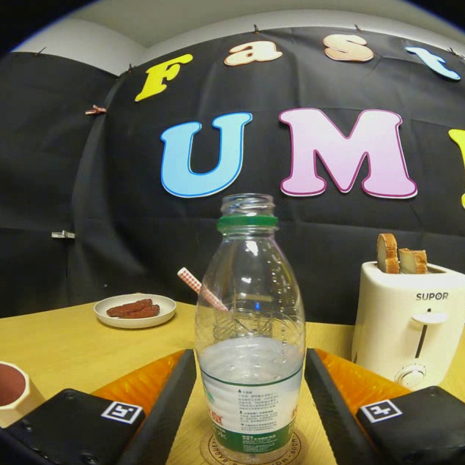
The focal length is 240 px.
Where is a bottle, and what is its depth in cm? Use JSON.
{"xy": [251, 334], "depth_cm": 10.9}
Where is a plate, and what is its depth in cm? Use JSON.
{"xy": [138, 324], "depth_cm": 42.8}
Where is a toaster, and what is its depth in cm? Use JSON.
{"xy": [412, 322], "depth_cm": 19.3}
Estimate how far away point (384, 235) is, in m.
0.301
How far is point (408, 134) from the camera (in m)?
0.472
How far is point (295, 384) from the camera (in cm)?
11.5
